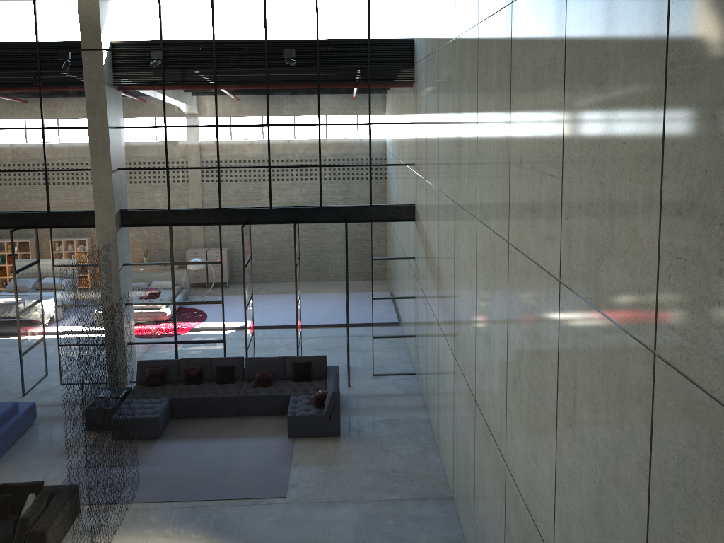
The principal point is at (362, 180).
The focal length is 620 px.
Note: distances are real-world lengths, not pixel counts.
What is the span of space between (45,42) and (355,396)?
31.9 feet

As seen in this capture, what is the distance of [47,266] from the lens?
18984 mm

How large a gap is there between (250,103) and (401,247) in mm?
4497

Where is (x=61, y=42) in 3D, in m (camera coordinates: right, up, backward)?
(-6.20, 2.85, -12.79)

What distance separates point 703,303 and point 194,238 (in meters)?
11.8

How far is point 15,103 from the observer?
1292 cm

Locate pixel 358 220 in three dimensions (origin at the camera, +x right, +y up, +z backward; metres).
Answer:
(-0.07, -0.85, -13.46)

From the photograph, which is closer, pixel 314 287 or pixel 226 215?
pixel 226 215

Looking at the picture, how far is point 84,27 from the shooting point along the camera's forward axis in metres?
12.3

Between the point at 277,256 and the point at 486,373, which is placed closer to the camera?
the point at 486,373

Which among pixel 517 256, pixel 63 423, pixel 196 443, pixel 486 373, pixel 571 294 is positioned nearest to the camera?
pixel 571 294

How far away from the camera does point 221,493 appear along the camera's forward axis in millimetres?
9592

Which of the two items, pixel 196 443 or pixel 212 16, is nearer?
pixel 196 443

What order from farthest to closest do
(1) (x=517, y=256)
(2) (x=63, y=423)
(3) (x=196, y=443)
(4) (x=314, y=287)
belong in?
1. (4) (x=314, y=287)
2. (2) (x=63, y=423)
3. (3) (x=196, y=443)
4. (1) (x=517, y=256)

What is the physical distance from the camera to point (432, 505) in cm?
925

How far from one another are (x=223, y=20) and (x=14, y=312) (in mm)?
10400

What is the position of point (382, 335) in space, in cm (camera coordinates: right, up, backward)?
(45, -343, -1377)

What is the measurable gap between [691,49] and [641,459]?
87.4 inches

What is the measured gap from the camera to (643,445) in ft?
11.2

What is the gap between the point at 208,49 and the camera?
1294 centimetres

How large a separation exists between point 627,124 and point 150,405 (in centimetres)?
1077

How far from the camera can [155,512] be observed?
9.17 m

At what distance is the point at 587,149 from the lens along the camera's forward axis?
4.10 meters
